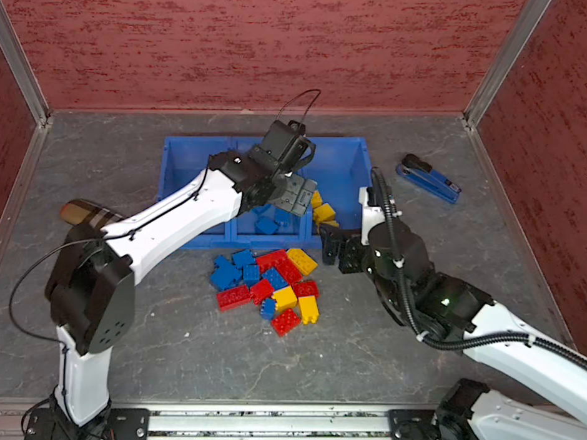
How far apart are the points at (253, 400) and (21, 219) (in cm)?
64.3
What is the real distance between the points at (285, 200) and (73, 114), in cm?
73.5
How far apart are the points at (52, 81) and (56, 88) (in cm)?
3.1
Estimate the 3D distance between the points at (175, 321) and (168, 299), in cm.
4.8
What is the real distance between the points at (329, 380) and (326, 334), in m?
0.081
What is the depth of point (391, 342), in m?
0.858
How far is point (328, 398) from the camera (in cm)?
80.0
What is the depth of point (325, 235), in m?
0.737
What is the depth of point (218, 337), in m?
0.866
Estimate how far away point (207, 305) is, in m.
0.906
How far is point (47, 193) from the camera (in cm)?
107.6
